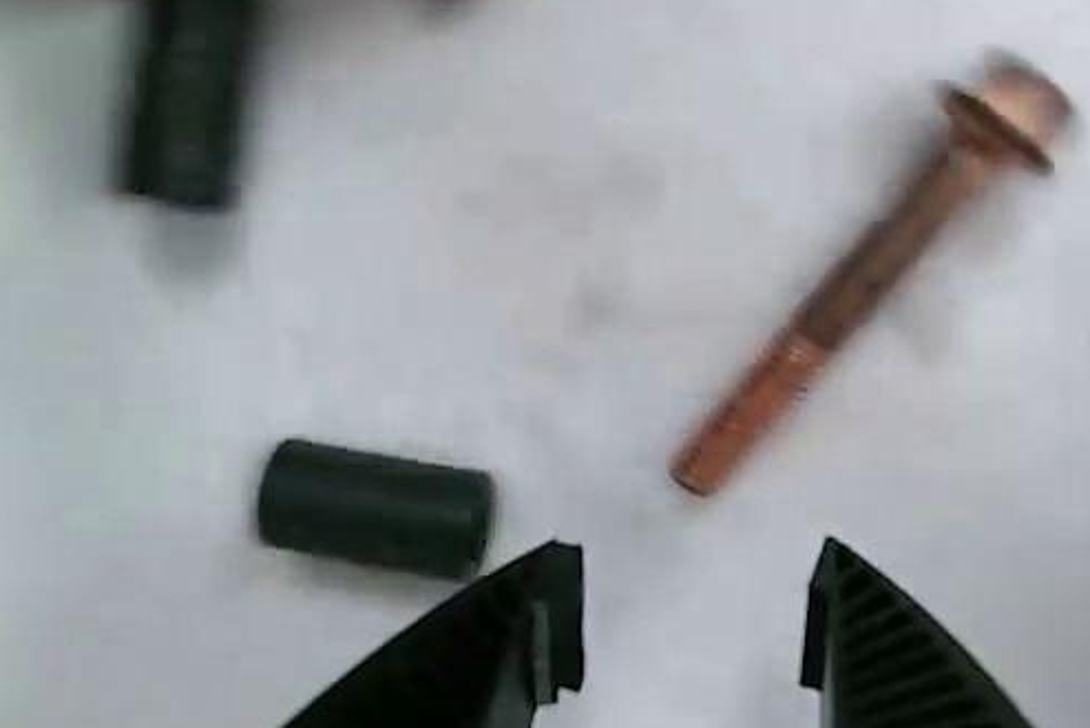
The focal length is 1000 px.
<question>Calculate the distance from the black sleeve at (376, 507) to the copper bolt at (870, 275).</question>
<answer>roughly 84 millimeters</answer>
<question>Whats the length of the black sleeve</question>
<answer>roughly 37 millimeters</answer>
<question>Before I pick it up, is the black sleeve wider than 7.6 millimeters? Answer yes or no.</question>
<answer>yes</answer>
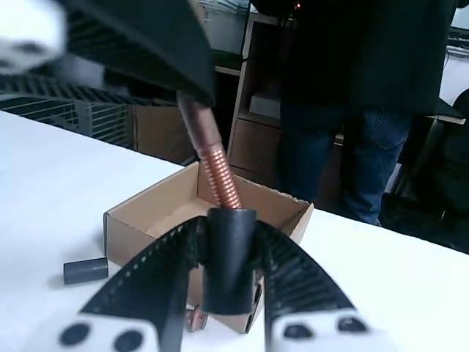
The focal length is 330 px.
<question>Calculate the distance from the box at (140, 220) to the black sleeve at (229, 257).</question>
<answer>roughly 230 millimeters</answer>
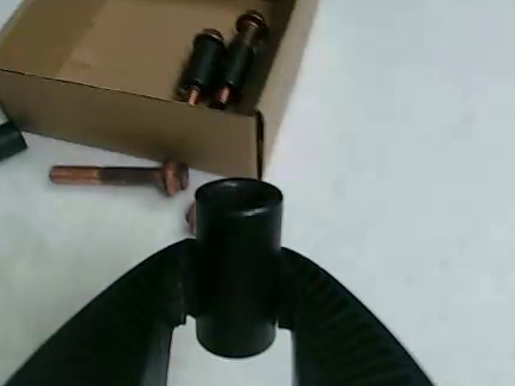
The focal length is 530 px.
<question>Calculate the distance from the loose bolt at (119, 177) to the black sleeve at (237, 253).</question>
<answer>roughly 177 millimeters</answer>
